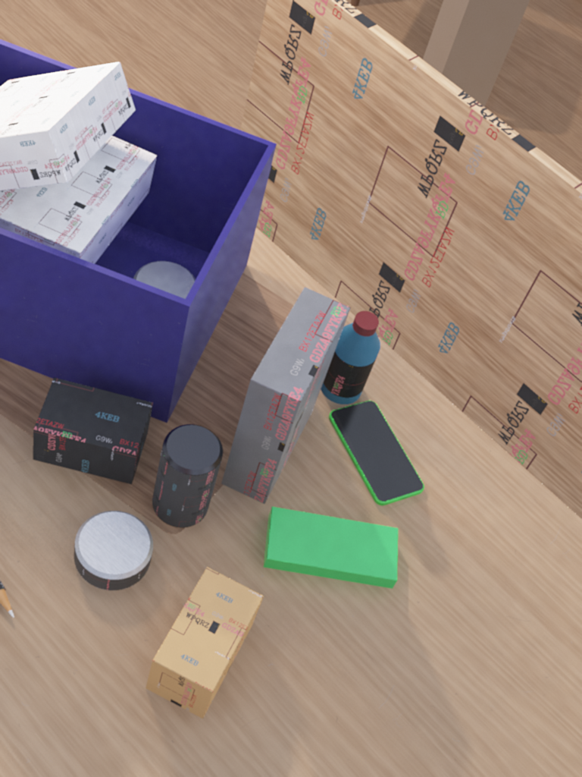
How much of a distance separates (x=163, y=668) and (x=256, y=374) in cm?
31.3

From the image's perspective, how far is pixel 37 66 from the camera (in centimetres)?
137.6

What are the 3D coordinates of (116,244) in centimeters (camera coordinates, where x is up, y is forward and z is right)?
(19.7, 150.0, -24.0)

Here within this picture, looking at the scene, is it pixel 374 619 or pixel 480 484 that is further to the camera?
pixel 480 484

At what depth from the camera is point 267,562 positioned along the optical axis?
1.242 meters

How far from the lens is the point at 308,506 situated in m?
1.314

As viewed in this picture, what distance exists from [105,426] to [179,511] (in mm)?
129

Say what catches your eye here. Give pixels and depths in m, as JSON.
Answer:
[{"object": "can", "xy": [113, 550], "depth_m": 1.189}]

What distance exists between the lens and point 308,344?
118.9 centimetres

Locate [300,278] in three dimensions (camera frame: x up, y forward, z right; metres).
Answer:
(0.154, 1.536, 0.013)

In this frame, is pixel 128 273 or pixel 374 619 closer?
pixel 374 619

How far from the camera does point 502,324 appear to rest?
5.630ft

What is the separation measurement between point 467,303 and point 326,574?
653 mm

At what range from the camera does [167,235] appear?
5.008ft

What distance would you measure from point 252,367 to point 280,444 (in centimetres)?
23.9

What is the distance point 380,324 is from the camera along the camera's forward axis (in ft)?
6.338

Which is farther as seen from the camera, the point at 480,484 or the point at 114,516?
the point at 480,484

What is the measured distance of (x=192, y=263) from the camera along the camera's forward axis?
1508 millimetres
